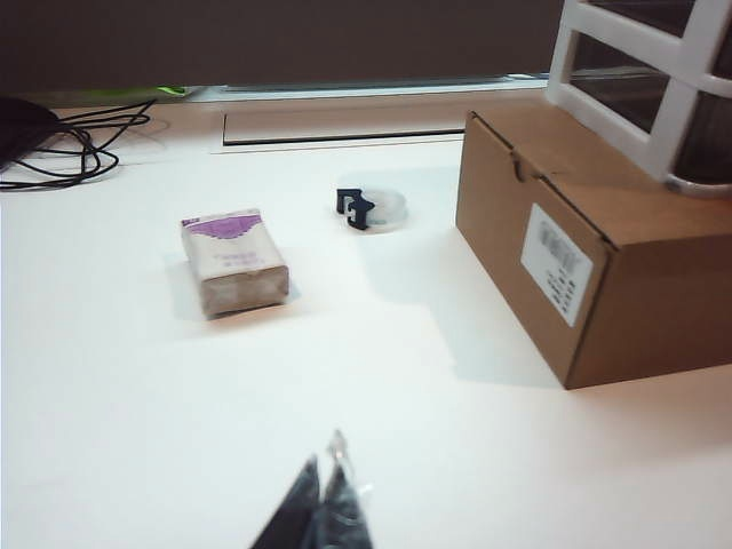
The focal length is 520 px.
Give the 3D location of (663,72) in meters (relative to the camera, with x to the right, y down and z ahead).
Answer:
(0.146, -0.103, 0.264)

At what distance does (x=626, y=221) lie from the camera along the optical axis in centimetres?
24.1

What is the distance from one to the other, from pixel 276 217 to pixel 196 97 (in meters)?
0.307

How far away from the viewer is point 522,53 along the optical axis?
64.9 cm

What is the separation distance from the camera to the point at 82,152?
19.43 inches

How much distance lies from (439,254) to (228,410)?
0.610ft

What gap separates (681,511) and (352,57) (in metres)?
0.558

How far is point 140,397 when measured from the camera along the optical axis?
26.7 cm

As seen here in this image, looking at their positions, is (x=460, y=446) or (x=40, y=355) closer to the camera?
(x=460, y=446)

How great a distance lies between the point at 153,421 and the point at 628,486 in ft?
0.732

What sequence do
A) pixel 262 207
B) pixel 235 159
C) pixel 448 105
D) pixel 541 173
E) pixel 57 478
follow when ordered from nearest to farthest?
pixel 57 478
pixel 541 173
pixel 262 207
pixel 235 159
pixel 448 105

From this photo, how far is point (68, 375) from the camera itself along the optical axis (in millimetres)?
277

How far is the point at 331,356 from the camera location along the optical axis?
292 millimetres

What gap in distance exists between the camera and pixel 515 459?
0.794 ft

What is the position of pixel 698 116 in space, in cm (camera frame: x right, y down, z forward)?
(15.2, -7.6, 24.6)

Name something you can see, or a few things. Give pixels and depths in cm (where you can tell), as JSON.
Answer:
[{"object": "white label", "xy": [558, 264], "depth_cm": 26.6}, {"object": "clear band", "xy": [371, 207]}]

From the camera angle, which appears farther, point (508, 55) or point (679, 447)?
point (508, 55)

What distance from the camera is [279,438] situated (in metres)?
0.248
